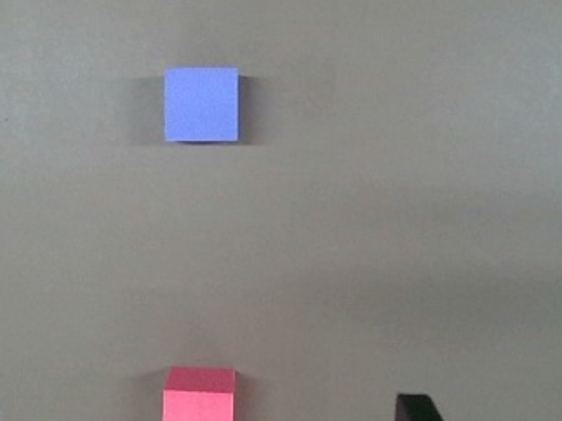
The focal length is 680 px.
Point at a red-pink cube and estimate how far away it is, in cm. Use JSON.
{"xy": [195, 392], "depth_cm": 57.9}
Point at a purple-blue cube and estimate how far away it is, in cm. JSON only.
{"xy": [200, 93], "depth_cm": 55.9}
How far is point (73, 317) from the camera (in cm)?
63.0
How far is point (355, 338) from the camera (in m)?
0.63
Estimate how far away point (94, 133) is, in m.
0.62
